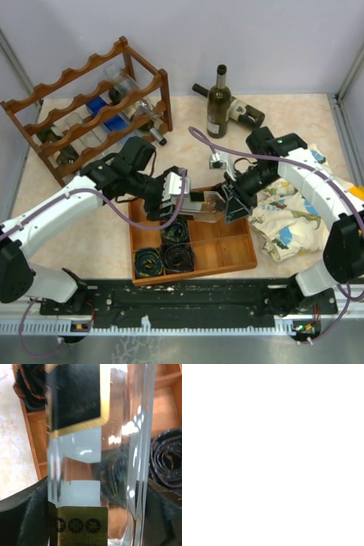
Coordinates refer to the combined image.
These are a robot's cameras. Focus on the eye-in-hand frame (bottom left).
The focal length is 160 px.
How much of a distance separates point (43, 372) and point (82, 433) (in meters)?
0.231

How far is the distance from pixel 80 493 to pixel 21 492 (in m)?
0.036

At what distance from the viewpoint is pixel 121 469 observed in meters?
0.092

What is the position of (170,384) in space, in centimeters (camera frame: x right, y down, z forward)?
(13.5, -11.9, 27.3)

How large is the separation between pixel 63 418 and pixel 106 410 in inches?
0.95

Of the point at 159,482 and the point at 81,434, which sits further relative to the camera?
the point at 159,482

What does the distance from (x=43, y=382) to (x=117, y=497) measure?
240 mm

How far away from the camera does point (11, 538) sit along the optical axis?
0.229 ft

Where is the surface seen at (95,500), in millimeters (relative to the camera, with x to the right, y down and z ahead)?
(3, 25, 90)

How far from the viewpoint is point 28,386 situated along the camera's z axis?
0.250 meters

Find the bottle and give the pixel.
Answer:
(96,459)

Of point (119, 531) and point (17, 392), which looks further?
point (17, 392)

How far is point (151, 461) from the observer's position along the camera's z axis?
0.743 ft

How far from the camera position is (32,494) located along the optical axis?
96 millimetres

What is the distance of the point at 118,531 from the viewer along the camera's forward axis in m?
0.094

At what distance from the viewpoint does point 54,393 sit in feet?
0.303

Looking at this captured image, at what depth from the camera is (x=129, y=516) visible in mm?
95
